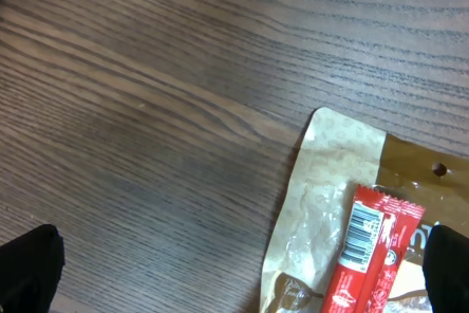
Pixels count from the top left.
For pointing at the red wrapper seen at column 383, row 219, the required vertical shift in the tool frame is down.
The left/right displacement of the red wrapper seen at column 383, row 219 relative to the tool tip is 7 cm to the right.
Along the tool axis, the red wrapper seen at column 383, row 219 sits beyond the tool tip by 6 cm.
